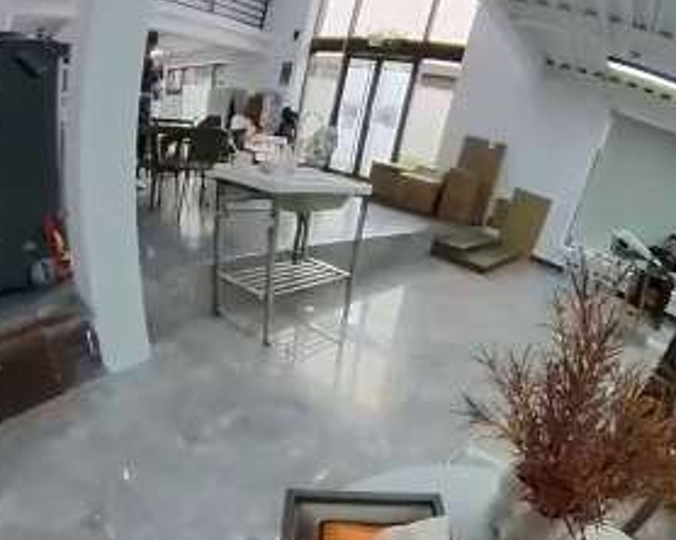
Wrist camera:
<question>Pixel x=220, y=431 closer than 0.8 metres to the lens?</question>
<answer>No.</answer>
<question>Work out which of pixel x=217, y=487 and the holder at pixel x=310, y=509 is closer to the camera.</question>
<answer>holder at pixel x=310, y=509</answer>
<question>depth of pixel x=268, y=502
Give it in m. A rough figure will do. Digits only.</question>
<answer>1.0</answer>
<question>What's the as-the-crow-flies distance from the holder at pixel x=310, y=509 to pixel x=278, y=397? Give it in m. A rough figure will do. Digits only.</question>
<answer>1.3</answer>
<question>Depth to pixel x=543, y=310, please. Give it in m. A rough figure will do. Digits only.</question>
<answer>3.1</answer>
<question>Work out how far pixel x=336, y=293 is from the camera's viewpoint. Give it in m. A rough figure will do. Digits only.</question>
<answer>2.6</answer>
